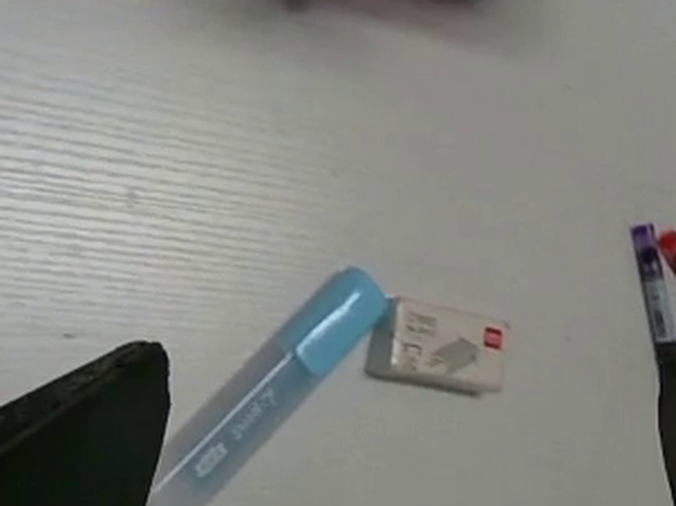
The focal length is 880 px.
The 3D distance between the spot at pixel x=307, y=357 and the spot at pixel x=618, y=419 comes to 0.167 meters.
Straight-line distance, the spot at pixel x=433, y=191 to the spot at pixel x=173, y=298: 0.119 meters.
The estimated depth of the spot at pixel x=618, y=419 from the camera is 0.401 meters.
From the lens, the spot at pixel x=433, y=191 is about 0.373 meters away.
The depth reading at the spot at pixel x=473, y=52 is 0.390 meters.
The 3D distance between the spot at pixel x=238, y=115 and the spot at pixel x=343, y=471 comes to 0.142 meters.
